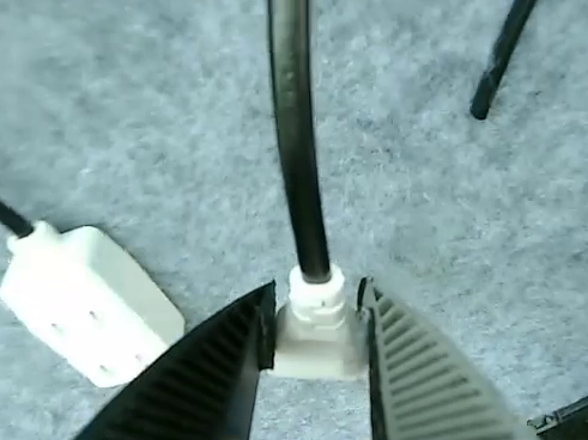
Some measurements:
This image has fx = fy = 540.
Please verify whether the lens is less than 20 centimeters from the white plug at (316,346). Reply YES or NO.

YES.

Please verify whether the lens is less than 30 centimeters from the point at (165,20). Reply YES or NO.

YES.

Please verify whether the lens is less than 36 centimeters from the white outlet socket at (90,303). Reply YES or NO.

YES.

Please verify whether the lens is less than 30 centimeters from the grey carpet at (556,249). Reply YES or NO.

YES.

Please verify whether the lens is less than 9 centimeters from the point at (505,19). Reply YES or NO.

NO.

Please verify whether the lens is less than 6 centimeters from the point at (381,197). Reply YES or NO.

NO.

